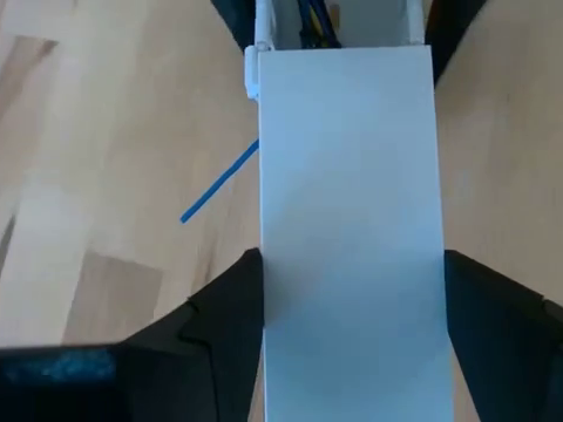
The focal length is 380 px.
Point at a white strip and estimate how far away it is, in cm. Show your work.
Pixel: (358, 368)
Edges: (262, 239), (441, 233)
Span in pixels = √((441 − 262)² + (239 − 233)²) = 179 px
Real span ≈ 4.6 cm
Distance = focal length × real span ÷ span in pixels = 380 × 4.6 ÷ 179 = 9.8 cm
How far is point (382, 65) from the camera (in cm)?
10.3
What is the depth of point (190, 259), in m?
0.169
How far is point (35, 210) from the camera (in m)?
0.184
